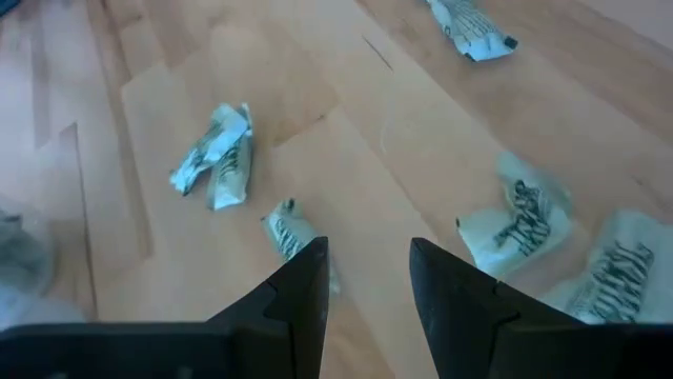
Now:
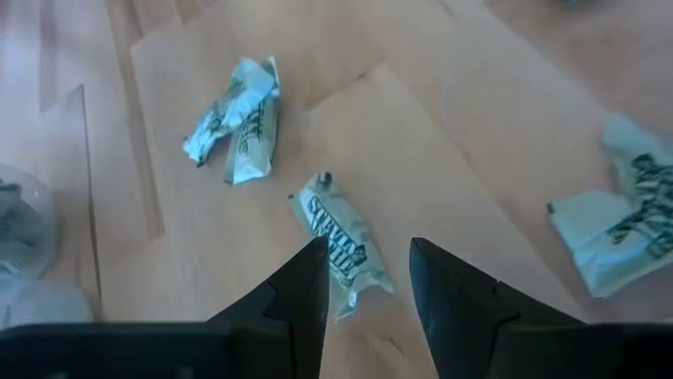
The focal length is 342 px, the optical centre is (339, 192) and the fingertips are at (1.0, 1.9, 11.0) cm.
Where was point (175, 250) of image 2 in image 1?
[164, 268]
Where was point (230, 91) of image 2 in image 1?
[210, 131]
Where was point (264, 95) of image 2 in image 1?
[239, 135]
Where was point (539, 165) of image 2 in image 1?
[452, 189]
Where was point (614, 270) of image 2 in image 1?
[498, 266]
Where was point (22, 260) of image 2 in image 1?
[24, 282]
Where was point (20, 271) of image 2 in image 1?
[23, 291]
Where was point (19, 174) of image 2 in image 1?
[19, 205]
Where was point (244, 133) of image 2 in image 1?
[223, 167]
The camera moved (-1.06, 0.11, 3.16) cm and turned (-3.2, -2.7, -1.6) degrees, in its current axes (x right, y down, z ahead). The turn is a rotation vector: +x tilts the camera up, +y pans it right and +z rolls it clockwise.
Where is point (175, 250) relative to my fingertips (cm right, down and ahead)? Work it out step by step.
In image 1: (164, 268)
Lens distortion: small
With the camera's turn undone = (164, 268) rotated by (3.2, 2.7, 1.6) degrees = (184, 242)
Parallax in x = 184 − 175 = 9 px, too small to triangulate
Estimated depth ≈ 15.7 cm
Right of the camera = (x − centre x) × depth ÷ focal length = (175 − 339) × 15.7 ÷ 342 = -7.5 cm
Down from the camera = (y − centre y) × depth ÷ focal length = (250 − 192) × 15.7 ÷ 342 = 2.7 cm
Offset = (right, down, depth) − fingertips = (-7.5, 2.7, 15.7) − (1.0, 1.9, 11.0) = (-8.5, 0.8, 4.7) cm
Would the fingertips close on that exact spot? no
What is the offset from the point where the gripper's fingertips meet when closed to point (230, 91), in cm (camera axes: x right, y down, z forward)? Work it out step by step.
In image 1: (210, 131)
Lens distortion: small
With the camera's turn undone = (210, 131) rotated by (3.2, 2.7, 1.6) degrees = (229, 109)
Parallax in y = 109 − 91 = 18 px
Pixels from centre = 109 − 192 = -83 px
Depth = (focal length × move down − pixels from centre × move ahead) ÷ parallax = (342 × 0.11 − (-83) × 3.16) ÷ 18 = (37.62 − (-262.28)) ÷ 18 = 299.9 ÷ 18 = 16.7 cm
Right of the camera = (x − centre x) × depth ÷ focal length = (230 − 339) × 16.7 ÷ 342 = -5.3 cm
Down from the camera = (y − centre y) × depth ÷ focal length = (91 − 192) × 16.7 ÷ 342 = -4.9 cm
Offset = (right, down, depth) − fingertips = (-5.3, -4.9, 16.7) − (1.0, 1.9, 11.0) = (-6.3, -6.8, 5.7) cm
Would the fingertips close on that exact spot? no
